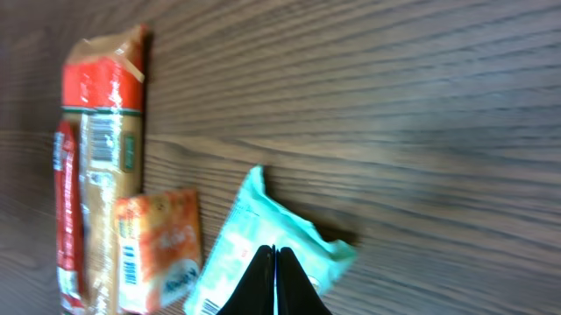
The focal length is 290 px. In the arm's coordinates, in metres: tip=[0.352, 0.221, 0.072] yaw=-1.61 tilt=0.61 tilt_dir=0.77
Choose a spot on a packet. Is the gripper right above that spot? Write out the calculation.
Packet: pixel (156, 222)
Spot straight below the gripper: (340, 214)
Error right in the image ≈ -0.110 m
Error up in the image ≈ -0.010 m
Image right, in the arm's axes = (cos(yaw), sin(yaw)) = (cos(-1.61), sin(-1.61)) = (-0.039, -0.999)
Image up, in the arm's axes = (-sin(yaw), cos(yaw)) = (0.999, -0.039)
Move = error right × image right + error up × image up = -0.110 × (-0.039, -0.999) + (-0.010) × (0.999, -0.039) = (-0.006, 0.110) m
New position = tip + move = (0.352, 0.221) + (-0.006, 0.110) = (0.346, 0.331) m
Length of the move = √((-0.006)² + 0.110²) = 0.110 m
Lined up (within 0.02 m)? 0.110 ≥ 0.02, so no
